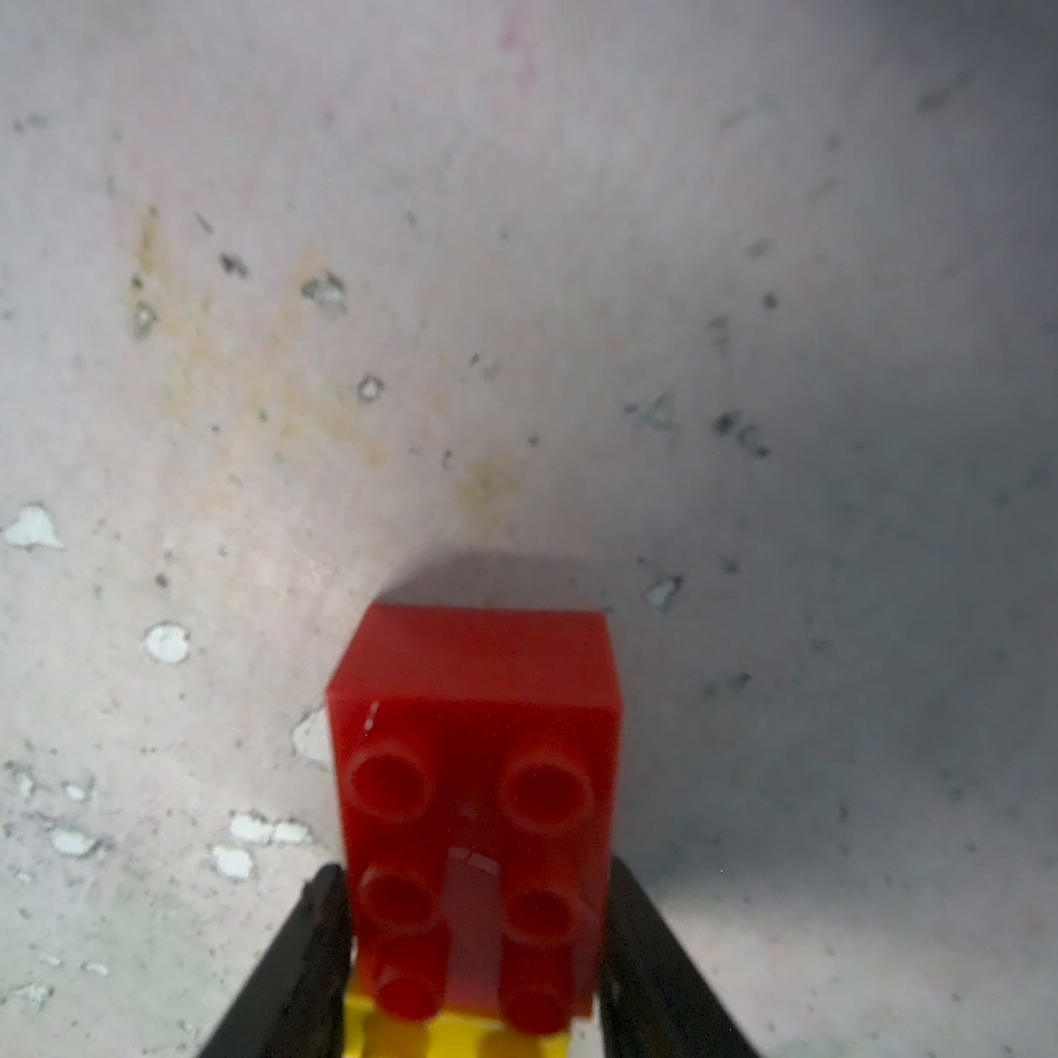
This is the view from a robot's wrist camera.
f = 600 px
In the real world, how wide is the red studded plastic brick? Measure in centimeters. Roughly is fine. 3
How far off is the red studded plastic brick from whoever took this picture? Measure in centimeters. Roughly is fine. 6
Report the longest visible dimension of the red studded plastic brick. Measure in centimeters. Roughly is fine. 5
